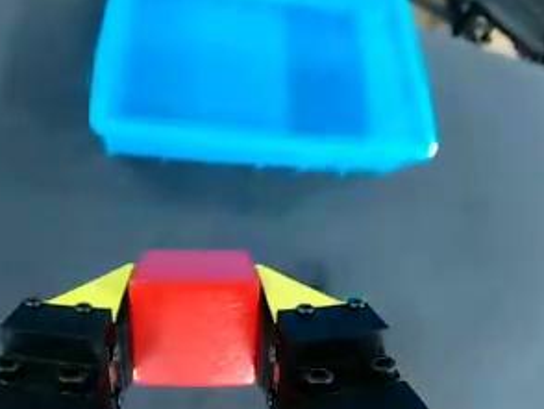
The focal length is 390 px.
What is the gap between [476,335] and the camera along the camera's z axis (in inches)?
13.40

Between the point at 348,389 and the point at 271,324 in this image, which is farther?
the point at 271,324

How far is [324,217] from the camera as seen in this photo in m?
0.30

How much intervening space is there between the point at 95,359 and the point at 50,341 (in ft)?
0.04

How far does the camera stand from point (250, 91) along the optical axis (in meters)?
0.30

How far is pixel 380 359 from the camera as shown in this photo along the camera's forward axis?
0.09m

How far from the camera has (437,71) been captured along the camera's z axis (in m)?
0.37

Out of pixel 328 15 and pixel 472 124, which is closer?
pixel 328 15

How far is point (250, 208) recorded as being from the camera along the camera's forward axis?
0.28m

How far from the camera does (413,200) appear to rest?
0.33m

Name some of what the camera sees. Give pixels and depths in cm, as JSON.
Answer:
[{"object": "red cube", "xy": [195, 321], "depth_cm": 10.9}, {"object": "blue box", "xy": [252, 141], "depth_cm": 21.7}]

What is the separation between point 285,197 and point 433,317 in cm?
18.1

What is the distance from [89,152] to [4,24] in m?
0.14

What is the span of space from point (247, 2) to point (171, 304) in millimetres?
283

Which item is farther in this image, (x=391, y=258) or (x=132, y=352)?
(x=391, y=258)

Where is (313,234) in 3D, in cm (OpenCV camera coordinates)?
(3.2, 2.3, 29.8)

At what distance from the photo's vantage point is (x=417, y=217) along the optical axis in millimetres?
333

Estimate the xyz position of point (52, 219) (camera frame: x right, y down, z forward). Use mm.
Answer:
(-147, 15, 237)
